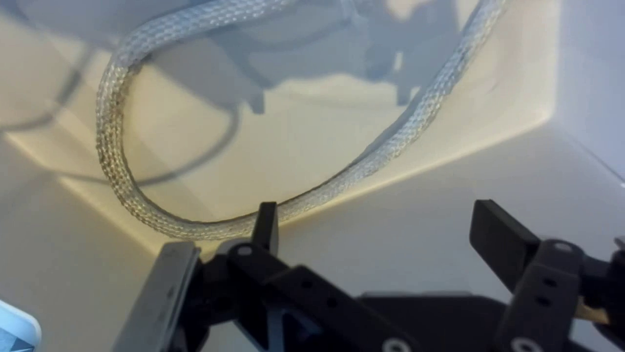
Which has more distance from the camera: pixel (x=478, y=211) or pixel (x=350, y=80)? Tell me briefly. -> That would be pixel (x=350, y=80).
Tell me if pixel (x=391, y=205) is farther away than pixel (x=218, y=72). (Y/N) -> Y.
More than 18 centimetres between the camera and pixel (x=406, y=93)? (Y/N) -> Y.
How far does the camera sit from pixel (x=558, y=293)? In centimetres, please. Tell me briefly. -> I'd estimate 8 centimetres.
